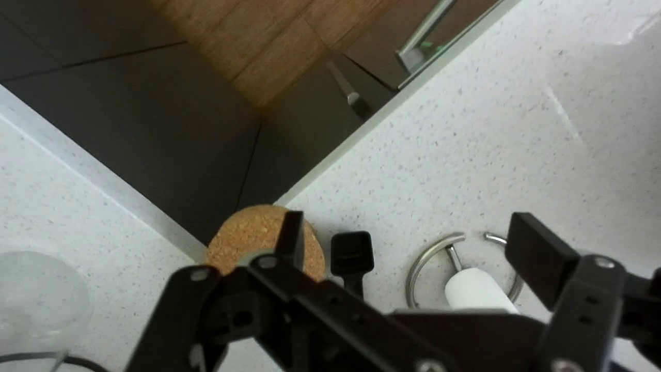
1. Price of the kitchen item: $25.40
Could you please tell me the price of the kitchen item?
$25.40
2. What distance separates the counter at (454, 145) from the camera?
36.7 centimetres
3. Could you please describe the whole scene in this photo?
The photo looks down on a corner of a pale, speckled kitchen counter, with dark cabinets and a wooden floor beyond its edge. A round cork piece, a black scoop and a white object with a curved metal part are on the counter. Black gripper parts fill the bottom of the view.
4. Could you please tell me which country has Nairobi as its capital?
Kenya
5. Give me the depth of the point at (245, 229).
34.6 centimetres
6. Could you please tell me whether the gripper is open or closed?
The gripper is open.
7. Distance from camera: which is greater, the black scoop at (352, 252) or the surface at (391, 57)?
the surface at (391, 57)
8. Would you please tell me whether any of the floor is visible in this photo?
Yes, it is.
